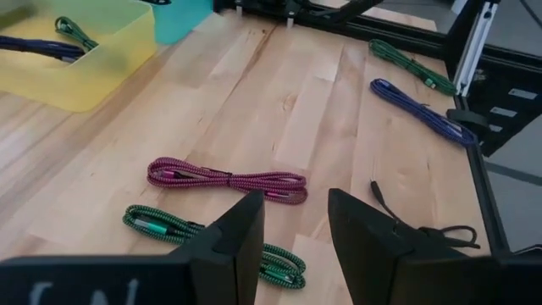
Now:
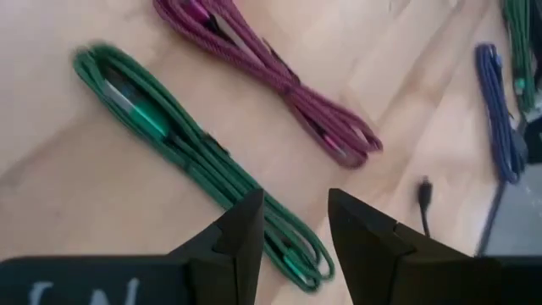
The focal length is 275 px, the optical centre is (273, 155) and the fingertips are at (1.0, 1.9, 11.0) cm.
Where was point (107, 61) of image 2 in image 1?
[136, 212]
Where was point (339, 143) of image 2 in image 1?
[278, 192]
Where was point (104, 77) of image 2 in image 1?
[135, 218]
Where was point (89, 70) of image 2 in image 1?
[129, 219]
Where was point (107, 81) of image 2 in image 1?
[137, 219]
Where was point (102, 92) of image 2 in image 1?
[135, 225]
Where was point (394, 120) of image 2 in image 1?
[321, 160]
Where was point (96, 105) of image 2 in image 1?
[136, 234]
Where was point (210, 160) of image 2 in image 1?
[195, 233]
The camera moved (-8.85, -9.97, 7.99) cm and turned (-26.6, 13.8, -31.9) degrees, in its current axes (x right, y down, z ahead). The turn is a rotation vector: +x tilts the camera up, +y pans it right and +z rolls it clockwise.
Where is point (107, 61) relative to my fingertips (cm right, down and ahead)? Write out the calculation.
In image 1: (136, 212)
Lens distortion: small
Without the rotation = (136, 212) rotated by (26.6, -13.8, 31.9) degrees = (52, -42)
Disparity in y = -42 - 61 = -103 px
Pixels from centre = -42 - 155 = -197 px
Depth = (focal length * move down - pixels from centre * move ahead) / disparity = (275 * (-9.97) - (-197) * 7.99) / (-103) = (-2741.75 - (-1574.03)) / (-103) = -1167.72 / (-103) = 11.3 cm
Right of the camera = (x - centre x) * depth / focal length = (107 - 273) * 11.3 / 275 = -6.8 cm
Down from the camera = (y - centre y) * depth / focal length = (61 - 155) * 11.3 / 275 = -3.9 cm
Offset = (right, down, depth) - fingertips = (-6.8, -3.9, 11.3) - (1.0, 1.9, 11.0) = (-7.8, -5.8, 0.3) cm
Between the fingers? no
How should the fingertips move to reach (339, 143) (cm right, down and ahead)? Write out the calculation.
In image 1: (278, 192)
Lens distortion: small
Without the rotation = (278, 192) rotated by (26.6, -13.8, 31.9) degrees = (227, 43)
Disparity in x = 227 - 339 = -112 px
Pixels from centre = 227 - 273 = -46 px
Depth = (focal length * move right - pixels from centre * move ahead) / disparity = (275 * (-8.85) - (-46) * 7.99) / (-112) = (-2433.75 - (-367.54)) / (-112) = -2066.21 / (-112) = 18.4 cm
Right of the camera = (x - centre x) * depth / focal length = (339 - 273) * 18.4 / 275 = 4.4 cm
Down from the camera = (y - centre y) * depth / focal length = (143 - 155) * 18.4 / 275 = -0.8 cm
Offset = (right, down, depth) - fingertips = (4.4, -0.8, 18.4) - (1.0, 1.9, 11.0) = (3.4, -2.7, 7.4) cm
Between the fingers? no
